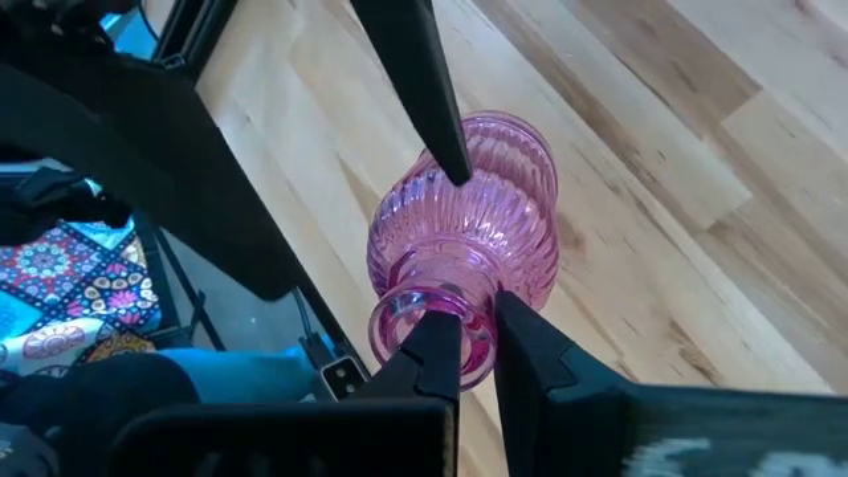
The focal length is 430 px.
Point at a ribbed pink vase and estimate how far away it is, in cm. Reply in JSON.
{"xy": [460, 239], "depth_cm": 11.4}
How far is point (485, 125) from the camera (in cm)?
15.2
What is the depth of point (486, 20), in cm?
35.1
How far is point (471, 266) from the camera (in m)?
0.11
